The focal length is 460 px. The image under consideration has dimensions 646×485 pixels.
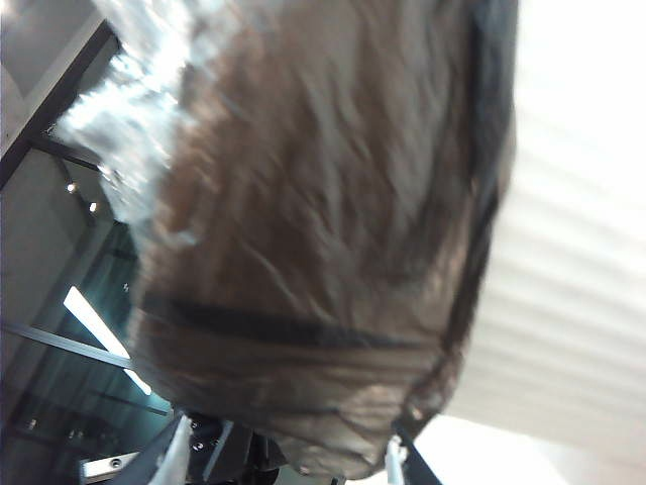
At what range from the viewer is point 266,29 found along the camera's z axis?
0.301 feet

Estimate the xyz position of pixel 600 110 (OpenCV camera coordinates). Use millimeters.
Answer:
(69, -33, 117)

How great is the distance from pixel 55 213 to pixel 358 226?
11.659ft

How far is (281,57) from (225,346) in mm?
68

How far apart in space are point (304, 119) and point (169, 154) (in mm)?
30

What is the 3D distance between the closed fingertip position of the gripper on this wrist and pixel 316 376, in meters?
0.02

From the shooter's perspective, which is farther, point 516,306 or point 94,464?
point 94,464

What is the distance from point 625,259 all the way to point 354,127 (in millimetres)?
86

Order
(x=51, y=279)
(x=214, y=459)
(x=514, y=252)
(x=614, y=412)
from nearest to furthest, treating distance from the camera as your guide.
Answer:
1. (x=514, y=252)
2. (x=614, y=412)
3. (x=214, y=459)
4. (x=51, y=279)

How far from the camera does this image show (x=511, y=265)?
0.12 meters

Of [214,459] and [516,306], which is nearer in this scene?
[516,306]

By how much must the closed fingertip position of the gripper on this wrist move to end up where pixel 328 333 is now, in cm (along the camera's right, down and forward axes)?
(0.9, -1.5, 1.6)

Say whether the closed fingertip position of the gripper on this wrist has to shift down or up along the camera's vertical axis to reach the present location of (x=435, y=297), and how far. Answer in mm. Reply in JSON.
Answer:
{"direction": "up", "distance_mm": 24}

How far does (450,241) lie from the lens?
10.8cm

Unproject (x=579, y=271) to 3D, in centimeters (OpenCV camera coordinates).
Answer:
(6.8, 0.8, 12.5)

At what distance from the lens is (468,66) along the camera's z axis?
0.335 feet

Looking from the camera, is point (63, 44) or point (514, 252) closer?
point (514, 252)

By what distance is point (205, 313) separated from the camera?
0.357 ft

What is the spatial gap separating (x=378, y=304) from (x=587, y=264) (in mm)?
60

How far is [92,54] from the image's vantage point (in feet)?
9.59

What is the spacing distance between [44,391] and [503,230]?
4040 millimetres

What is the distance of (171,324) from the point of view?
11.1cm

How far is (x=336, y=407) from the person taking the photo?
0.390 ft

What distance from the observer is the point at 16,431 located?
3275 mm

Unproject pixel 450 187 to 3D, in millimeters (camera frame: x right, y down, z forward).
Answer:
(28, -12, 107)

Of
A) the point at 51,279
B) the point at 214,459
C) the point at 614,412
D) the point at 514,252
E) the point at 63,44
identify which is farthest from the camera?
the point at 51,279

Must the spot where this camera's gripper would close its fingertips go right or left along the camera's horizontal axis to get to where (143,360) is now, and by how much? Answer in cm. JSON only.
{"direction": "left", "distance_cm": 3.9}
